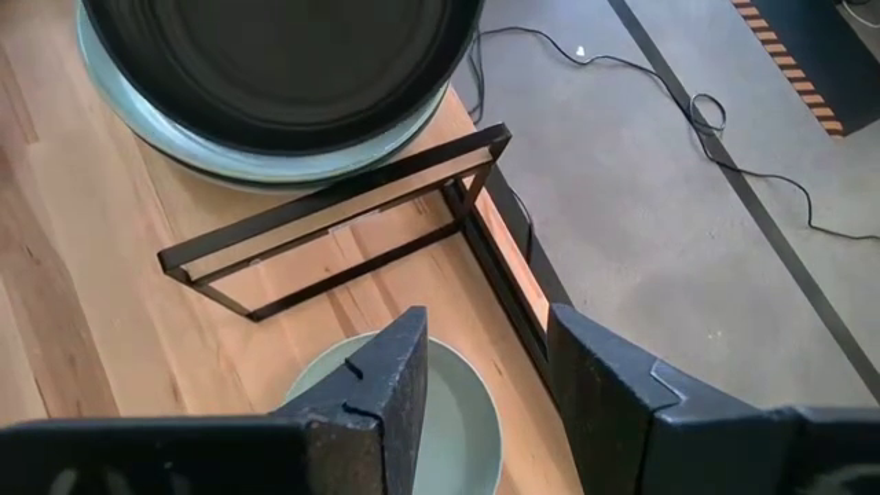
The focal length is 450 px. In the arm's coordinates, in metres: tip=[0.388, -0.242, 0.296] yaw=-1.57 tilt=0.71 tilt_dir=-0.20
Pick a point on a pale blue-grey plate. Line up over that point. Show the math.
Pale blue-grey plate: pixel (459, 448)
Spot straight below the gripper: (402, 381)
Gap right in the image ≈ 0.052 m
Gap up in the image ≈ -0.055 m
Image right, in the arm's axes = (cos(yaw), sin(yaw)) = (cos(-1.57), sin(-1.57)) = (0.001, -1.000)
Image up, in the arm's axes = (-sin(yaw), cos(yaw)) = (1.000, 0.001)
Move = gap right × image right + gap up × image up = 0.052 × (0.001, -1.000) + (-0.055) × (1.000, 0.001) = (-0.055, -0.052) m
Goal = tip + move = (0.388, -0.242) + (-0.055, -0.052) = (0.333, -0.294) m
Distance to move = √((-0.055)² + (-0.052)²) = 0.076 m
Lined up already (within 0.02 m)? 0.076 ≥ 0.02, so no
